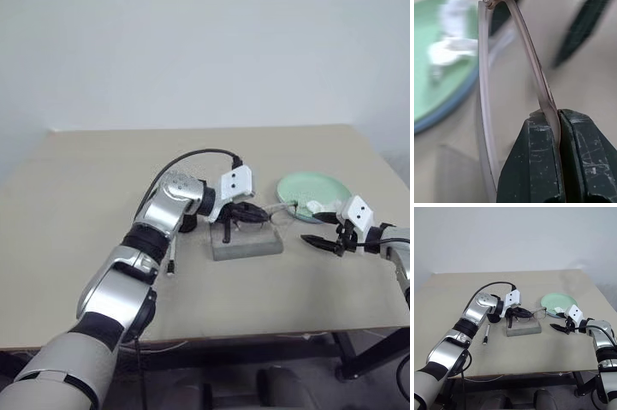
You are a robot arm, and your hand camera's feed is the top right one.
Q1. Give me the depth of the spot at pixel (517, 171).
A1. 6.8 centimeters

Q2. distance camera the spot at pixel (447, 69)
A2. 28.1 centimeters

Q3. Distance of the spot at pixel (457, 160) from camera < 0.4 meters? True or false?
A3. True

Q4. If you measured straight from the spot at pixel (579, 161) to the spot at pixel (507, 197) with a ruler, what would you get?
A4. 2.0 centimeters

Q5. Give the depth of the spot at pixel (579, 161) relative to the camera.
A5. 7.0 centimeters

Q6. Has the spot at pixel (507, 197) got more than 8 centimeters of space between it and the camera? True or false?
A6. False

